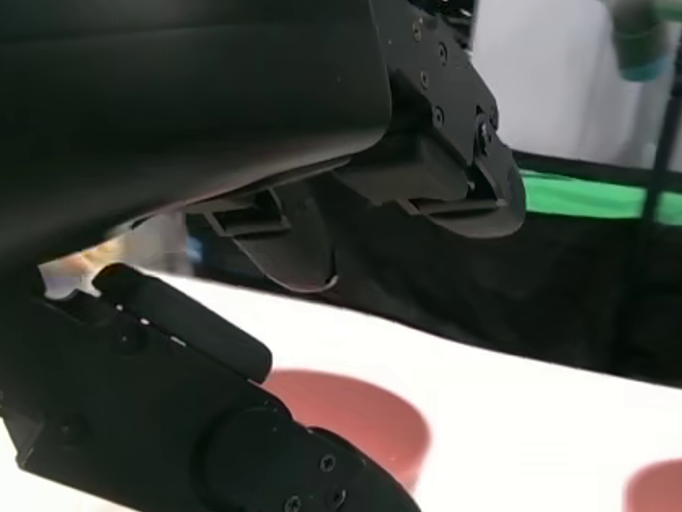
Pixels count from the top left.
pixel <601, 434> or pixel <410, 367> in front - Pixel <601, 434>
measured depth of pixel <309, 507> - 5 inches
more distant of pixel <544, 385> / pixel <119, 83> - Pixel <544, 385>
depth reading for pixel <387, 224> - 40 inches
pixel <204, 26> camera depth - 3 inches
